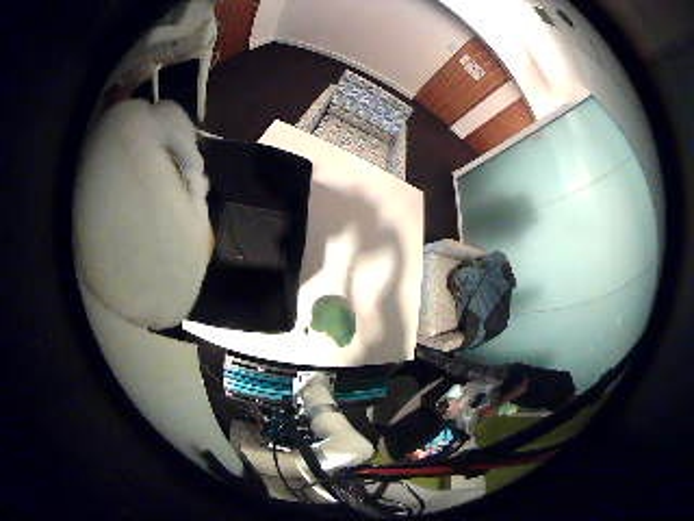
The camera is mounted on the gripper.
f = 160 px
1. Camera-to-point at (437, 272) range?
That's 1156 millimeters.
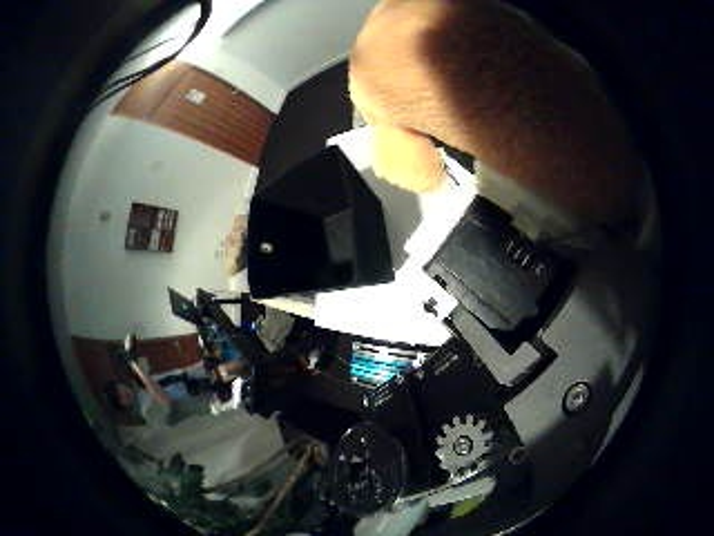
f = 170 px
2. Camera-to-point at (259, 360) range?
That's 710 millimeters.
